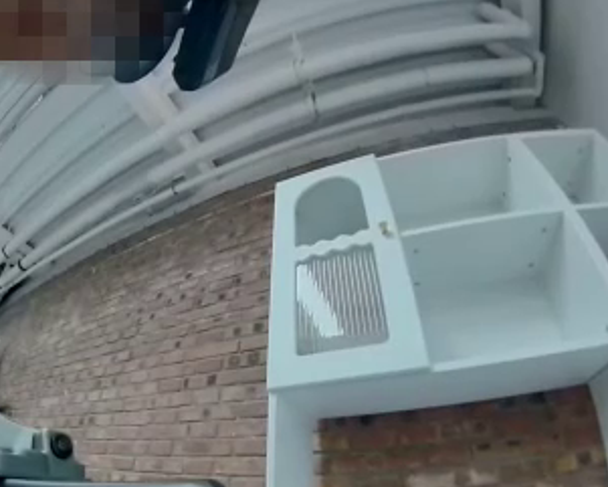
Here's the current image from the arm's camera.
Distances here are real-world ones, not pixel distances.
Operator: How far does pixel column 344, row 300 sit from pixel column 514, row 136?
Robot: 74.9cm
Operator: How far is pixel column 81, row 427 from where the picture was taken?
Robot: 101.7cm
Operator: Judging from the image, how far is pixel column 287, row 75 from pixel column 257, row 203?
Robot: 61.9cm
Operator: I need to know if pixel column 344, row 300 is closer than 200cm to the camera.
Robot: yes
